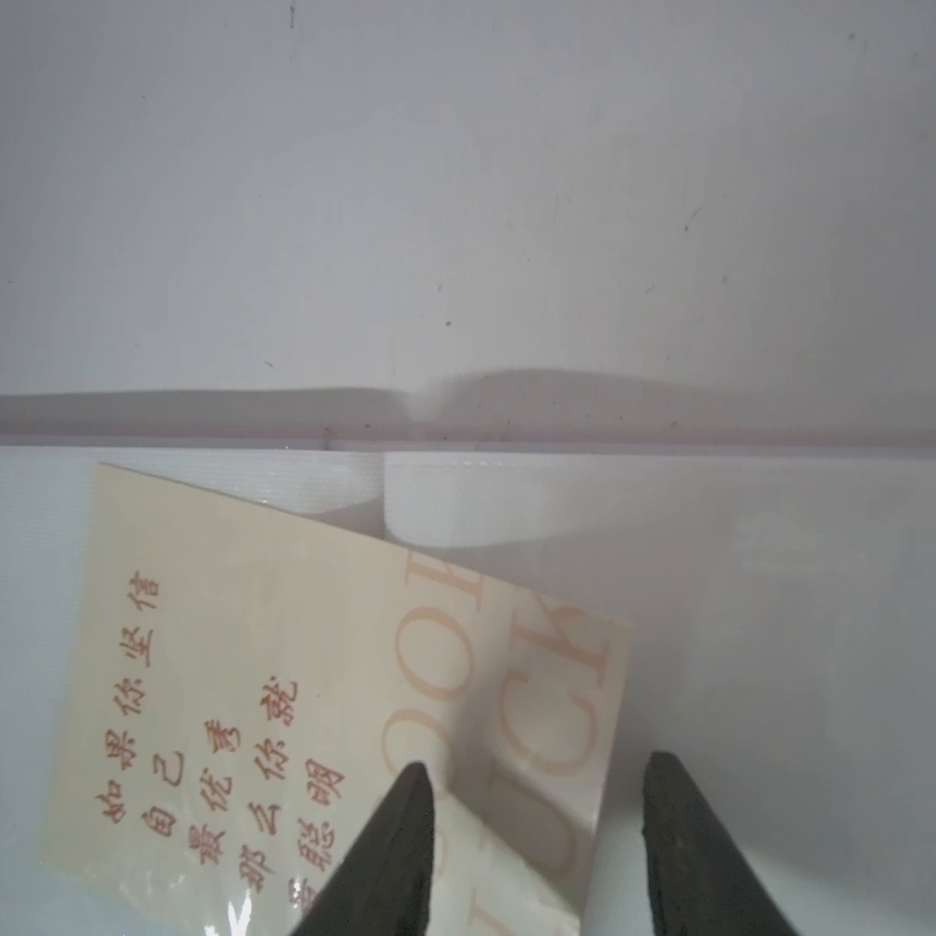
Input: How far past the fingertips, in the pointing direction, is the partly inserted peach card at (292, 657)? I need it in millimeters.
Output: around 29 mm
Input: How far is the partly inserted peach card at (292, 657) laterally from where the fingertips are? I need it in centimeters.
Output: 5.0 cm left
